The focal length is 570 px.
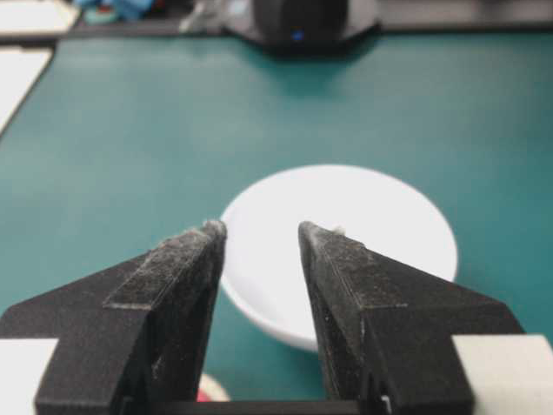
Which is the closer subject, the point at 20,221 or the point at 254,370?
the point at 254,370

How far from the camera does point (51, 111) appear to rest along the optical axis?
2.018 ft

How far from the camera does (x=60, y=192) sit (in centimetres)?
51.2

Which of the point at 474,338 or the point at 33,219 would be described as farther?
the point at 33,219

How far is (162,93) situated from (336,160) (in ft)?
0.744

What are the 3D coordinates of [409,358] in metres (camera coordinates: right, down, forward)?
(0.019, 0.022, 0.082)

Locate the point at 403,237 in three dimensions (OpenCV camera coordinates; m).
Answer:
(0.090, 0.022, 0.403)

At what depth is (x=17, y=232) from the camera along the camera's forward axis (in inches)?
18.64

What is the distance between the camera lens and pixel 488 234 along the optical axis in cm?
45.9

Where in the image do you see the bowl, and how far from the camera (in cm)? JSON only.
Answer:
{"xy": [372, 224], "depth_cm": 42.2}

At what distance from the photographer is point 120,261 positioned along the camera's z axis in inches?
17.57

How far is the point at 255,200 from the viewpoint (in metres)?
0.406

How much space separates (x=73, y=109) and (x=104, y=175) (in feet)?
0.436

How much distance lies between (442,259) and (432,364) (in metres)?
0.287

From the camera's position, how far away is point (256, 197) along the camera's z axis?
1.334 ft

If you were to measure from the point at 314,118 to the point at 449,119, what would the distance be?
138 mm

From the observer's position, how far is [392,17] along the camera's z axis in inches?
29.38

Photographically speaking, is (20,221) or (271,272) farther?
(20,221)
